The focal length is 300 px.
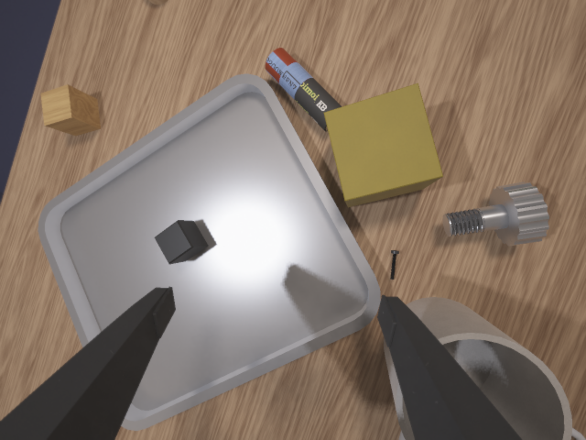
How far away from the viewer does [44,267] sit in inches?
11.48

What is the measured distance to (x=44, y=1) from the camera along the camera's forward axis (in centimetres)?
123.6

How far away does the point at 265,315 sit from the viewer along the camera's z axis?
9.40 inches

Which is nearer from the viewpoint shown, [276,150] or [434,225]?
[434,225]

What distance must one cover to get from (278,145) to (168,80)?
122 mm

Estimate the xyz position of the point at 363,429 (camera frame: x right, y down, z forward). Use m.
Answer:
(0.053, 0.156, 0.223)

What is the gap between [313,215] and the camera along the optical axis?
0.764 ft

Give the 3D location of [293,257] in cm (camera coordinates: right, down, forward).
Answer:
(0.0, 2.9, 23.5)

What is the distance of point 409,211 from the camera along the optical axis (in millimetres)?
221

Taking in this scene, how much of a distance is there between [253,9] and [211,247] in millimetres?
204

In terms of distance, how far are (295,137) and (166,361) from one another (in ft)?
0.710

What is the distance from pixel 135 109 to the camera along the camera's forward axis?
274 mm

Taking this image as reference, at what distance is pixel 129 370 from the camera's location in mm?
114

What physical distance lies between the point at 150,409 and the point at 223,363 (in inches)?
3.22

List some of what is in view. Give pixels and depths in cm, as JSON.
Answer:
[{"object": "bolt", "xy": [394, 263], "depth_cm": 21.8}, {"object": "battery", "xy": [300, 85], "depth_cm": 22.0}, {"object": "tray", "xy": [250, 262], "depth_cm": 24.3}, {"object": "block", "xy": [383, 146], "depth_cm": 17.2}, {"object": "mug", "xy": [492, 371], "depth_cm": 20.0}, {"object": "cube", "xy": [70, 111], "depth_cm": 25.4}]

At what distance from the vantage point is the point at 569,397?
19.6 centimetres

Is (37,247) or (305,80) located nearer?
(305,80)

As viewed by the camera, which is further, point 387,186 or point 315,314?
point 315,314
